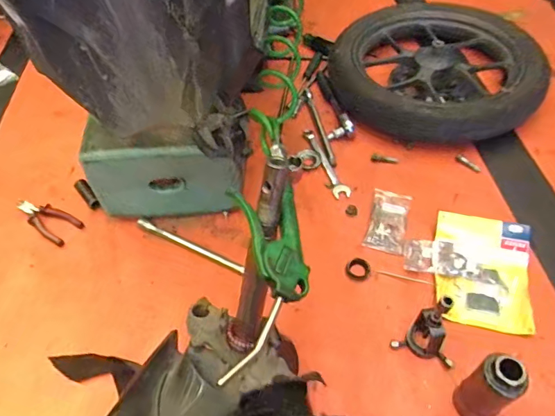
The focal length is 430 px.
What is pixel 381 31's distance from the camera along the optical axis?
3.750ft

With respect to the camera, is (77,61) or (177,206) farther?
(177,206)

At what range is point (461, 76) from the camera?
1081 mm

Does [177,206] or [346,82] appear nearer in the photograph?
[177,206]

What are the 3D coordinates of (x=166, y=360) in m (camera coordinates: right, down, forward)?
(-0.151, 0.208, 0.586)

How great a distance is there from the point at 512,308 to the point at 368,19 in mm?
794

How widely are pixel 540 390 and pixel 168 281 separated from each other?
2.062ft

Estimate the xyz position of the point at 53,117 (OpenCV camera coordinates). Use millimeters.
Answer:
(-576, -232, 1076)

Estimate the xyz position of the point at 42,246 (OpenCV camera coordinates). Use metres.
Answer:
(-0.459, 0.075, 0.826)

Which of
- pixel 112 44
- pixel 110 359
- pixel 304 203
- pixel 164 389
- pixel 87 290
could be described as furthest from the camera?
pixel 304 203

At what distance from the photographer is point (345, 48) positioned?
1.049 metres

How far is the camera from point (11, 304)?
29.74 inches

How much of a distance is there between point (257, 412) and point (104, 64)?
559 millimetres

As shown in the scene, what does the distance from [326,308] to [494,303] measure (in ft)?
0.884

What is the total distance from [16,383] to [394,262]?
2.151 ft

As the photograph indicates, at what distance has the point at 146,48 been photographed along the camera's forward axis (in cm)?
64.4

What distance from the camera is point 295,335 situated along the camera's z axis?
0.717 m

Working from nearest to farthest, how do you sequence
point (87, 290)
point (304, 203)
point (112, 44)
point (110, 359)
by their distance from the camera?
point (112, 44) < point (110, 359) < point (87, 290) < point (304, 203)

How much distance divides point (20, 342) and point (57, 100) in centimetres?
66.0

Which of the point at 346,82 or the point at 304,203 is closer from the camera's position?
the point at 304,203

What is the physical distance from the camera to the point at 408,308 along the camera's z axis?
27.61 inches

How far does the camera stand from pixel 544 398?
0.663 metres

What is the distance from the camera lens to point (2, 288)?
0.776 meters
